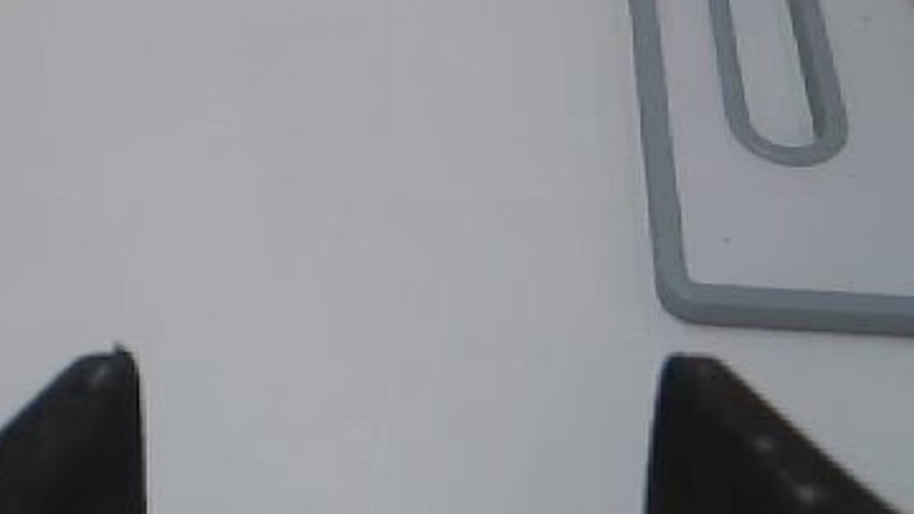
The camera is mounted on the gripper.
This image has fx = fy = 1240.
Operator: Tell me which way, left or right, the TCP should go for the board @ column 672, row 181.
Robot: right
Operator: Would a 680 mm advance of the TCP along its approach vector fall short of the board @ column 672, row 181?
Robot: no
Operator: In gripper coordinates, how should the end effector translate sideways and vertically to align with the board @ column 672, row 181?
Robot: right 94 mm and down 89 mm
